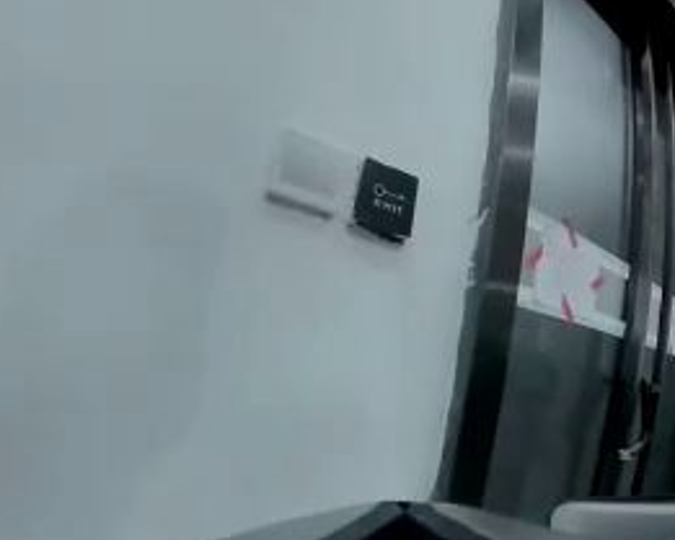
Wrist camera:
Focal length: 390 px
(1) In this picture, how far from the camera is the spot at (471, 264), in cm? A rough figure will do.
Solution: 58
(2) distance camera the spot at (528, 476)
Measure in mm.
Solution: 657
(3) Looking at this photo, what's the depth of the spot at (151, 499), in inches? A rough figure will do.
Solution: 14
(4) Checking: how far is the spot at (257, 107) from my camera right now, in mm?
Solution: 457
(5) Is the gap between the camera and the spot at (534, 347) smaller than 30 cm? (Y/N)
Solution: N
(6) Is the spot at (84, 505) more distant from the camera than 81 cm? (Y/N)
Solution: N
